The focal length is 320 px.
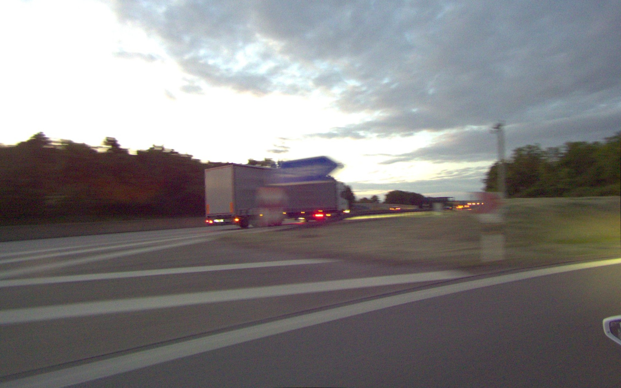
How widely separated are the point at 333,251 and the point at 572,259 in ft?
19.5

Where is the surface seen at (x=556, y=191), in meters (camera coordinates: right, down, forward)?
(55.10, -1.06, 71.99)

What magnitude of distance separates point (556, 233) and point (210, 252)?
12486 mm

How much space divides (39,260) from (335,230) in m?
10.4

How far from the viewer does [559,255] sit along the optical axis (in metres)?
8.52

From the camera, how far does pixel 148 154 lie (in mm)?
58962

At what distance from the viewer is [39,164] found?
4704 centimetres

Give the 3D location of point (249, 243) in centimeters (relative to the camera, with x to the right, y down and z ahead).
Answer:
(-197, 142, 996)

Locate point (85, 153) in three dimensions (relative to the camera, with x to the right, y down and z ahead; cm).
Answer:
(-3590, -648, 5023)

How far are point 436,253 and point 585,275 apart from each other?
3.11 metres

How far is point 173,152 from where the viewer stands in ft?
221

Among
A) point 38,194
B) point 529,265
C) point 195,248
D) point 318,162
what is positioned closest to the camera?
point 529,265

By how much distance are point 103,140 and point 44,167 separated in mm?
9370

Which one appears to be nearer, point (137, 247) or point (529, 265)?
point (529, 265)

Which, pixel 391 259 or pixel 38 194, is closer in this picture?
pixel 391 259

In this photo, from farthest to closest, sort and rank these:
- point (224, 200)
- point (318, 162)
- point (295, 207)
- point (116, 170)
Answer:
point (116, 170) → point (295, 207) → point (224, 200) → point (318, 162)

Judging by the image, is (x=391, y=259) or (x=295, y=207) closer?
(x=391, y=259)

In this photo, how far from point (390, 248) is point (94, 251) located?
328 inches

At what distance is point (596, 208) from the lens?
53.1 feet

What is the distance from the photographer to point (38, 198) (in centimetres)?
4414

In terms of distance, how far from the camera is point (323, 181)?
11.3 metres

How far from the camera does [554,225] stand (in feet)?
42.0

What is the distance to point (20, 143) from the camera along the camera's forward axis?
1915 inches
